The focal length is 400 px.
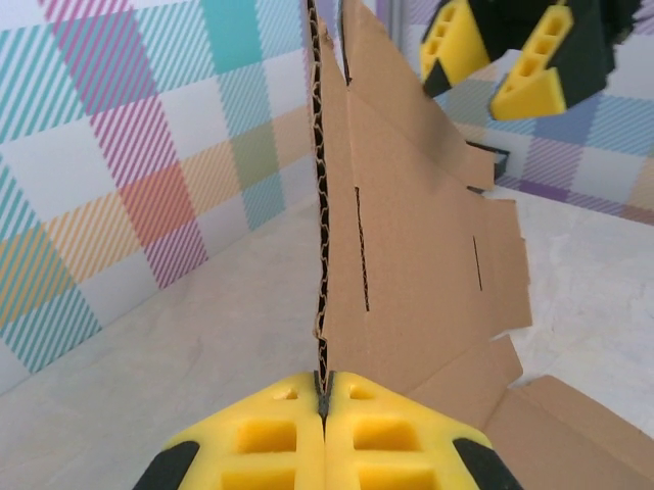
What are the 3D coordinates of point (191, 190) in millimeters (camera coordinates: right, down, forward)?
(-180, -78, 557)

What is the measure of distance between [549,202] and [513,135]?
15.6 cm

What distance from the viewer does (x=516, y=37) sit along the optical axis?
296 mm

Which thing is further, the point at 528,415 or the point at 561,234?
the point at 561,234

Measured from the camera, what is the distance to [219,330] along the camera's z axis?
19.87 inches

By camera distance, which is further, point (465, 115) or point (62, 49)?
point (465, 115)

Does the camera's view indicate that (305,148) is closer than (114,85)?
No

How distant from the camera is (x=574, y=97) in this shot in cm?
23.3

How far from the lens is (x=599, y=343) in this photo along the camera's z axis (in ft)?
1.476

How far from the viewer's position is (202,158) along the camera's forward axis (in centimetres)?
55.5

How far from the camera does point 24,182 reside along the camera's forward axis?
0.397m

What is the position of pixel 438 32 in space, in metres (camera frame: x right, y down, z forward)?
(0.084, -0.154, 0.285)

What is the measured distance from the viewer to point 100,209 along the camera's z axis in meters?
0.466

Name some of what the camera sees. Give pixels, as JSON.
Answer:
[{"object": "paper box", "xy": [409, 235]}]

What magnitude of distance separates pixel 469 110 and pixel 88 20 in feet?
2.163

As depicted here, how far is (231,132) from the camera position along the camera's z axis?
578mm

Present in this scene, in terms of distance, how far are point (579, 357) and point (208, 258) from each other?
1.660ft

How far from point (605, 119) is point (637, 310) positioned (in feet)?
1.131
